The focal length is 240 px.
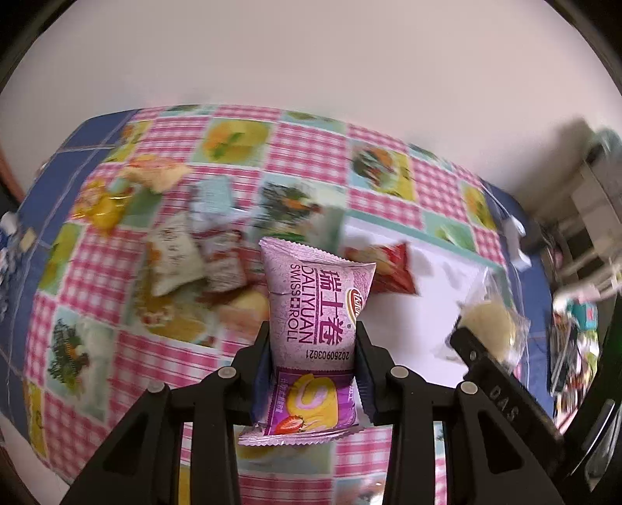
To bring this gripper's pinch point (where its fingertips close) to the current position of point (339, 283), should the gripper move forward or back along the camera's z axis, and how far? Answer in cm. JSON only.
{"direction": "back", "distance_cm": 2.5}

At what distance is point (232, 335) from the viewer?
0.726 feet

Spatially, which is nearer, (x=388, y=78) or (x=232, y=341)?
(x=232, y=341)

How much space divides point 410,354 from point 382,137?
0.384m

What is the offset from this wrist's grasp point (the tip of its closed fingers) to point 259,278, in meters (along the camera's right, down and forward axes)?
(-0.053, -0.022, 0.116)

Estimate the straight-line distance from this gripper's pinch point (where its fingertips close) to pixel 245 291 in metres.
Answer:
0.108

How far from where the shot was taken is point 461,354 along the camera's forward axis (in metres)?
0.142

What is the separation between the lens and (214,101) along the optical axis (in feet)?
1.184

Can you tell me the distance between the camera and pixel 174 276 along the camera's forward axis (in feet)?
0.712

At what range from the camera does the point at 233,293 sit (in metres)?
0.216

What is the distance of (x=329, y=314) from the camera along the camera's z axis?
0.098 meters

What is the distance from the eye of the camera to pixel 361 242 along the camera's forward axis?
29.2 cm

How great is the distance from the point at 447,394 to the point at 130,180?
0.422 metres

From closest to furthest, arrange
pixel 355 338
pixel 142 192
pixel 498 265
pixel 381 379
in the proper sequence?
pixel 381 379
pixel 355 338
pixel 142 192
pixel 498 265

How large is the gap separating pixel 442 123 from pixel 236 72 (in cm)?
40.7

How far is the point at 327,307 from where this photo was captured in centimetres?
9.9

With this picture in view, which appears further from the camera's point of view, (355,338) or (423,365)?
(423,365)

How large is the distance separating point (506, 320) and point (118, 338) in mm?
369

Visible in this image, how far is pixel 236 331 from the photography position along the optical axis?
0.223 meters

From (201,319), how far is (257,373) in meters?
0.173

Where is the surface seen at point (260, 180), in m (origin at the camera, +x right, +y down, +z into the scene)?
(-0.068, -0.117, 0.307)

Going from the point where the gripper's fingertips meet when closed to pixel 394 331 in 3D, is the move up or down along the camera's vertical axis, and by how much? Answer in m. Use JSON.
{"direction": "down", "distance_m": 0.039}

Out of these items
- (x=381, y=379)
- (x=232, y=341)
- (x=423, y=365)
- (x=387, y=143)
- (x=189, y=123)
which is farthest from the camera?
(x=387, y=143)

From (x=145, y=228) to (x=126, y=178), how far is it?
95 mm

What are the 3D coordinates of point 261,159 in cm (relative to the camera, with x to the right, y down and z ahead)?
(-7.1, -15.8, 32.3)

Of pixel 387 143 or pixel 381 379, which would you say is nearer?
pixel 381 379

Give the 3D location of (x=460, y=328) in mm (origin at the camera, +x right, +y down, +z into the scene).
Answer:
(114, 47, 152)
